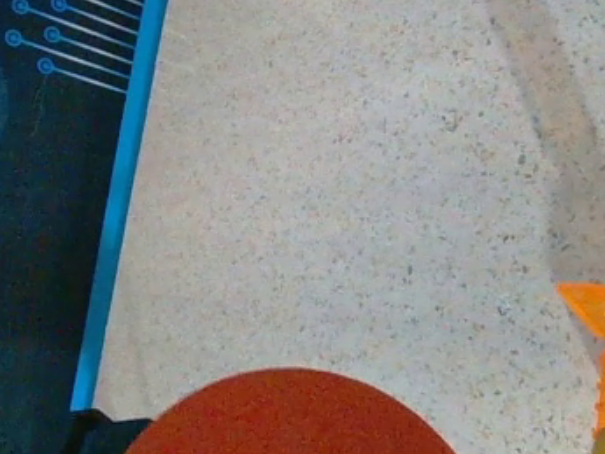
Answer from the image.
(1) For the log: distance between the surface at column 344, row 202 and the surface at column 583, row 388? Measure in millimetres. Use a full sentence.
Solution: The surface at column 344, row 202 and the surface at column 583, row 388 are 190 mm apart.
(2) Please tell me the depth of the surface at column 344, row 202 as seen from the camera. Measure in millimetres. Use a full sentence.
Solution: The surface at column 344, row 202 sits 437 mm from the camera.
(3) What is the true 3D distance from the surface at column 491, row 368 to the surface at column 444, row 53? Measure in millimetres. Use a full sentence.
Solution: The straight-line distance between the surface at column 491, row 368 and the surface at column 444, row 53 is 180 mm.
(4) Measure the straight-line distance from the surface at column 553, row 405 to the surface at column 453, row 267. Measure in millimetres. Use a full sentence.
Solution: As the crow flies, the surface at column 553, row 405 to the surface at column 453, row 267 is 86 mm.
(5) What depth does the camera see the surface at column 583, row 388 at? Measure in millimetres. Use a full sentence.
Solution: Seen from the camera, the surface at column 583, row 388 lies at a depth of 293 mm.
